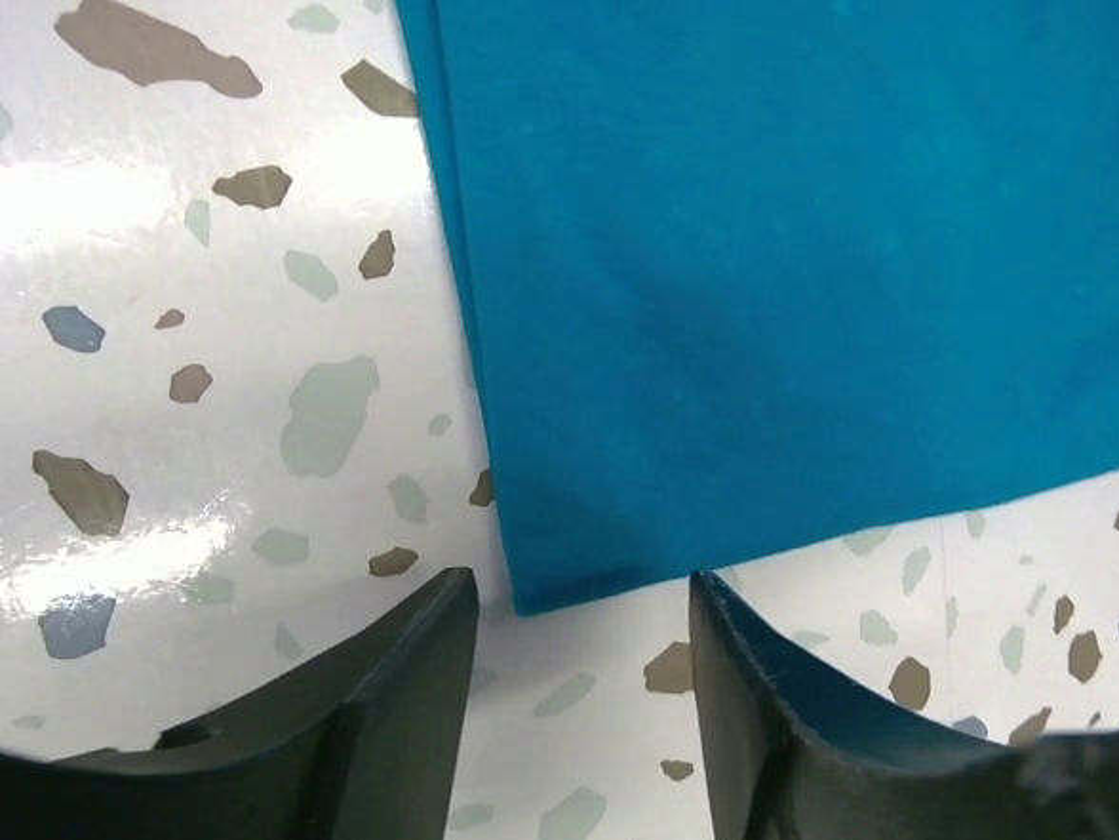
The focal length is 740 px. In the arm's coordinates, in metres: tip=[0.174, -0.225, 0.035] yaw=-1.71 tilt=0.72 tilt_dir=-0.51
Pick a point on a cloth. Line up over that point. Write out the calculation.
Cloth: at (813, 267)
Spot straight below the gripper: (554, 555)
Offset right in the picture ≈ 0.064 m
Offset up in the picture ≈ 0.065 m
Picture right, in the arm's axes = (cos(yaw), sin(yaw)) = (cos(-1.71), sin(-1.71)) = (-0.139, -0.990)
Picture up, in the arm's axes = (-sin(yaw), cos(yaw)) = (0.990, -0.139)
Move = offset right × picture right + offset up × picture up = 0.064 × (-0.139, -0.990) + 0.065 × (0.990, -0.139) = (0.055, -0.072) m
New position = tip + move = (0.174, -0.225) + (0.055, -0.072) = (0.229, -0.297) m
Length of the move = √(0.055² + (-0.072)²) = 0.091 m
Already lined up (within 0.02 m)? 0.091 ≥ 0.02, so no
